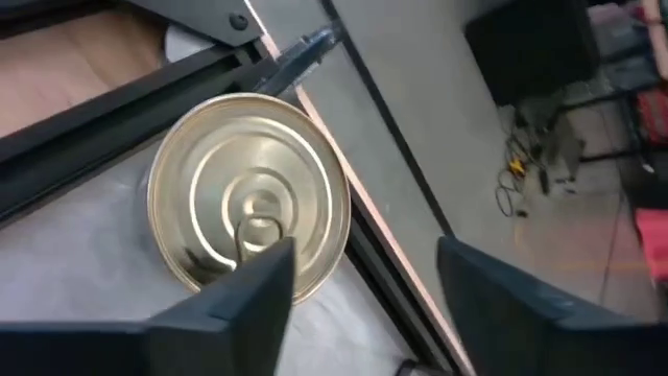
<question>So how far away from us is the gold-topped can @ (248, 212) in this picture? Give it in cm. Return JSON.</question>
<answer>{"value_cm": 13.3}</answer>
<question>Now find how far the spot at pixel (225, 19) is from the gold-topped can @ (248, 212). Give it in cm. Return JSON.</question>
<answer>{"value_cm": 11.4}</answer>
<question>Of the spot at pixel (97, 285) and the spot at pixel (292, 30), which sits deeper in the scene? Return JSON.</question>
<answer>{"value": "spot at pixel (292, 30)"}</answer>
